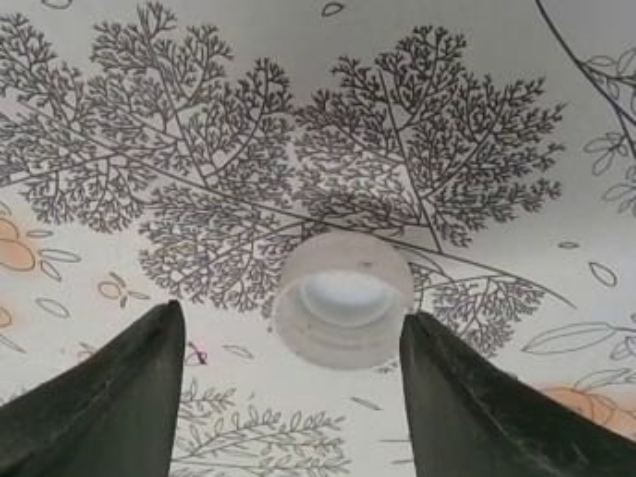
### How far does point (481, 63) lie from the point of view of this shot?
Options: 2.5 in | 5.1 in
5.1 in

### What's the distance to point (106, 36) from the camera position?
Options: 8.3 in | 13.0 in | 5.3 in | 3.4 in
5.3 in

### Tell me the distance from the viewpoint to point (263, 209).
Options: 6.1 in | 10.1 in
6.1 in

### Tell me which of point (63, 237) and point (146, 398) is more distant from the lens.
Options: point (63, 237) | point (146, 398)
point (63, 237)

### What's the z-distance of point (143, 450) from the camera?
Options: 4.4 in | 7.5 in | 12.9 in | 2.5 in
4.4 in

### Depth estimate for point (145, 402), please.
Options: 4.3 in | 3.1 in
4.3 in

### Say how far point (145, 402) is from point (106, 36).
Options: 1.3 in | 2.7 in
2.7 in

### Measure point (146, 398) to point (63, 237), straight line.
Options: 1.6 in | 0.9 in | 4.7 in | 2.7 in
2.7 in

